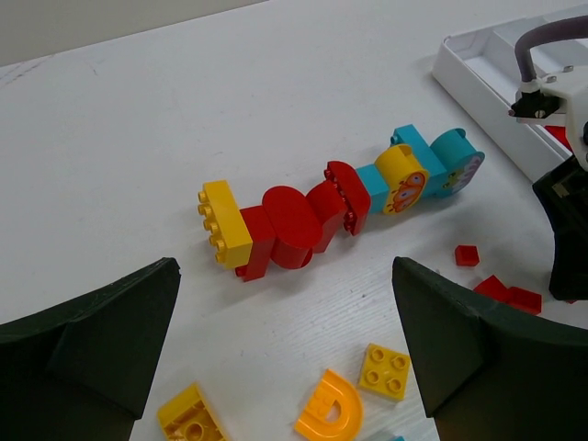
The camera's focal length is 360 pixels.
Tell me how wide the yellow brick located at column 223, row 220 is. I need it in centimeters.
2.5
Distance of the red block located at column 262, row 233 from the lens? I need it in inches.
10.5
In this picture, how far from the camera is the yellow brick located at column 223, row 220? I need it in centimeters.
26.5
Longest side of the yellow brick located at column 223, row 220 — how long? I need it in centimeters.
6.9
